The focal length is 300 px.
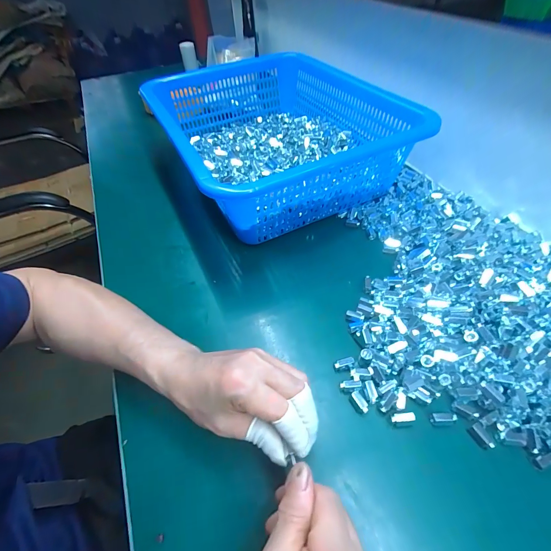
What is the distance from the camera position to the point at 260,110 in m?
0.748

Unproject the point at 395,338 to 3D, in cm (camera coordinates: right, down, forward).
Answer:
(13.1, 6.9, 32.7)

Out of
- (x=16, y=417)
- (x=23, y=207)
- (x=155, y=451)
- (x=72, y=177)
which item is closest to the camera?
(x=155, y=451)

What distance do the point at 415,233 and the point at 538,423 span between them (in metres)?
0.259

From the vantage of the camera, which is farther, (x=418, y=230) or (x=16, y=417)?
(x=16, y=417)

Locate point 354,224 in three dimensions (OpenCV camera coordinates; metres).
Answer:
(0.126, -0.081, 0.473)

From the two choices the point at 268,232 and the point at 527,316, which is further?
the point at 268,232

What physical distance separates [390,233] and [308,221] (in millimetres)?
126

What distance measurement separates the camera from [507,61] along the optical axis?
3.832ft

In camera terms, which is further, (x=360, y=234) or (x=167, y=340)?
(x=360, y=234)

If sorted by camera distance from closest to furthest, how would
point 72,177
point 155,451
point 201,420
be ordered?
point 201,420 < point 155,451 < point 72,177

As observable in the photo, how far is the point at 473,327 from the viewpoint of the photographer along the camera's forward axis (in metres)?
0.319

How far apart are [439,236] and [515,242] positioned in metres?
0.088

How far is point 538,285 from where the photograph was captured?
33.2 cm

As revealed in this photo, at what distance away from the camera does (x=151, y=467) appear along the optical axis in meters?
0.281

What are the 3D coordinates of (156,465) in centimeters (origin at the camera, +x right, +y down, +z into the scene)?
(-11.2, 17.9, 28.1)

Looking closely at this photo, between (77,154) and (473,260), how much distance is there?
238.0 cm

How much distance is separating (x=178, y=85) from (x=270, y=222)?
0.409m

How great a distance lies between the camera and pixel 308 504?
199 mm

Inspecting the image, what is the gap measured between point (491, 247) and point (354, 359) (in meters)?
0.230

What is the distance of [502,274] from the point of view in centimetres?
34.0

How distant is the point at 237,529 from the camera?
24.3cm

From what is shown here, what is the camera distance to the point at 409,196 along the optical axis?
50.5 centimetres
